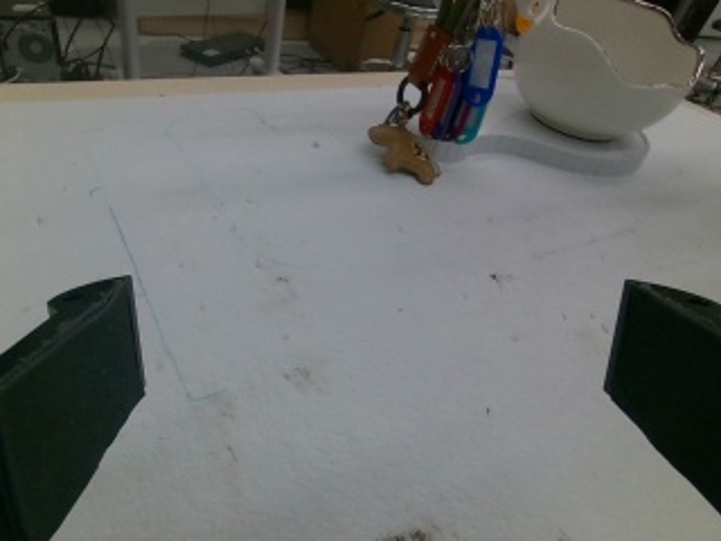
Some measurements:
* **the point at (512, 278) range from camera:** 27.0 cm
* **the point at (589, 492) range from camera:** 18.2 cm
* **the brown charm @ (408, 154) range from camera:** 33.2 cm
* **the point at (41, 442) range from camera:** 6.0 cm
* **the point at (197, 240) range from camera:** 23.8 cm
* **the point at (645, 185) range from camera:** 40.3 cm
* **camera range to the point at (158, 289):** 20.8 cm
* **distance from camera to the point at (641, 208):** 37.0 cm
